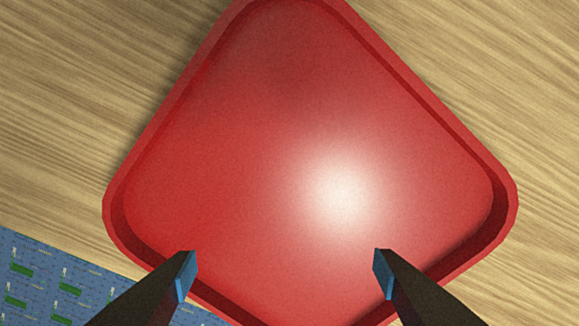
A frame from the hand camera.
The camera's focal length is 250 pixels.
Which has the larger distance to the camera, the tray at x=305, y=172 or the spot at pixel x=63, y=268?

The spot at pixel x=63, y=268.

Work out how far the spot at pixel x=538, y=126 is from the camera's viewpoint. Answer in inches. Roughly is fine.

Approximately 8 inches.

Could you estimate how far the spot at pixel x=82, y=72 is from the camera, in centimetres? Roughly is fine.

Approximately 21 centimetres.

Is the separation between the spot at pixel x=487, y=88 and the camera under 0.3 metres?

Yes.

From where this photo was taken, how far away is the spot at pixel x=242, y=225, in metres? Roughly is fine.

Approximately 0.25 metres.

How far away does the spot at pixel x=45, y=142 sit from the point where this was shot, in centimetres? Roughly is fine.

Approximately 23 centimetres.

